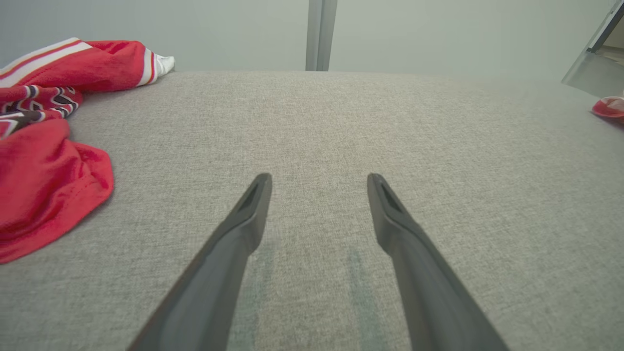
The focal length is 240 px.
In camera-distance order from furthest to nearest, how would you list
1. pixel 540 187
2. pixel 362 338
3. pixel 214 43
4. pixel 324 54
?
pixel 324 54, pixel 214 43, pixel 540 187, pixel 362 338

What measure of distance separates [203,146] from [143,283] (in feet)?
0.339

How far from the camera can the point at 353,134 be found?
21.0 cm

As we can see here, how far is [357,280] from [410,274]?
0.209ft

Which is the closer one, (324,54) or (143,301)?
(143,301)

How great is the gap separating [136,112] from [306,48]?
506 mm

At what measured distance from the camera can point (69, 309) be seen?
10.0 centimetres

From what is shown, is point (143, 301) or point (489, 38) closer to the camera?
point (143, 301)

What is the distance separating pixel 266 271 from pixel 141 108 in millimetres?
201

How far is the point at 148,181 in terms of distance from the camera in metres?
0.154

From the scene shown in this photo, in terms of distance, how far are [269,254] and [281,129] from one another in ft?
0.372

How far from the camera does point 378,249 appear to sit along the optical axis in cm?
13.4

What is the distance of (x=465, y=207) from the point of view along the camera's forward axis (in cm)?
16.0

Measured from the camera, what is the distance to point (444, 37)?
26.88 inches

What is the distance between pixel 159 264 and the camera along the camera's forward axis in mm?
118

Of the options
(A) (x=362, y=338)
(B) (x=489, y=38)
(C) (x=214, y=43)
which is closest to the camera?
(A) (x=362, y=338)

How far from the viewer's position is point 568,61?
82.4cm

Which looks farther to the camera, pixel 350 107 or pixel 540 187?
pixel 350 107

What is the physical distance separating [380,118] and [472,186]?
0.101m

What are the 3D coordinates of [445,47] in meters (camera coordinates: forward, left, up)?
(0.705, -0.405, 0.365)

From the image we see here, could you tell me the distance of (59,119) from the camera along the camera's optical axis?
0.174m

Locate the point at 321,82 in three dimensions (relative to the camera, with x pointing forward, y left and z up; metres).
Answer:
(0.304, -0.013, 0.109)

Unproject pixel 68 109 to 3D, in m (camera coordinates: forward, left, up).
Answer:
(0.202, 0.218, 0.052)
